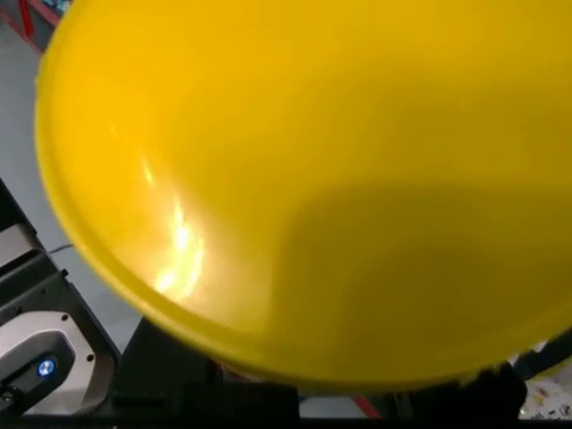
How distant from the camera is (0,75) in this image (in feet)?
6.174

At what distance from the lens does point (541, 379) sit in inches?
24.22

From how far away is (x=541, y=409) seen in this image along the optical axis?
0.593m

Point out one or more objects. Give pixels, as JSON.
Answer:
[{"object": "yellow lid", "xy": [346, 178]}]

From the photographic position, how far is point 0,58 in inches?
76.56
